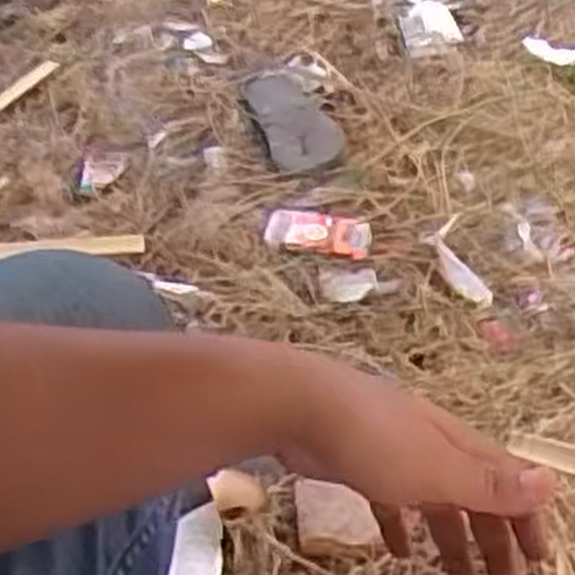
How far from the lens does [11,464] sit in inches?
18.22

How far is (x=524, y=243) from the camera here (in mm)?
1210

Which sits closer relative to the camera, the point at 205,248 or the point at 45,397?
the point at 45,397

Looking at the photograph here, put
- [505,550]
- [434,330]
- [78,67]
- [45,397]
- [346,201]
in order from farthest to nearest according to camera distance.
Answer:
[78,67], [346,201], [434,330], [505,550], [45,397]

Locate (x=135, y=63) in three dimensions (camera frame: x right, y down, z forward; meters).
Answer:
(-0.231, -0.340, 1.512)

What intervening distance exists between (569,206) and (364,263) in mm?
287

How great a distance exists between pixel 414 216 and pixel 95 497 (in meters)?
0.828

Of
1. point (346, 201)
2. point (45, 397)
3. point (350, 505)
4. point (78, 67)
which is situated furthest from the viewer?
point (78, 67)

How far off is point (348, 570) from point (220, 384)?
0.484 meters

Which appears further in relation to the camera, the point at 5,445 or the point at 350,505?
the point at 350,505

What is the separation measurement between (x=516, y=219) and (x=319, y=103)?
364 millimetres

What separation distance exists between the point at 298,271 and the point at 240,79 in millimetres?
414

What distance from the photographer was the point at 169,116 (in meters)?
1.447

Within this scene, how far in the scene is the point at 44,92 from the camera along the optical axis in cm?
144.9

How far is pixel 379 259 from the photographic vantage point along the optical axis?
1.212 metres

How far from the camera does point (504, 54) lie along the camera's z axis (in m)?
1.480

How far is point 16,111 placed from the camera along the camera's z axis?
56.16 inches

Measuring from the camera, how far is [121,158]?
1.372 metres

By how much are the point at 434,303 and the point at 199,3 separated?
0.771 meters

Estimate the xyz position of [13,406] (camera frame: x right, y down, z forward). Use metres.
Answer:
(-0.122, 0.053, 0.459)

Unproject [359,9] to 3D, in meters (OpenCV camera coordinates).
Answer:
(0.116, -0.449, 1.579)

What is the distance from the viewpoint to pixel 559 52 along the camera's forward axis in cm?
144.9

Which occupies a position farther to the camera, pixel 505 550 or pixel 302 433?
pixel 505 550
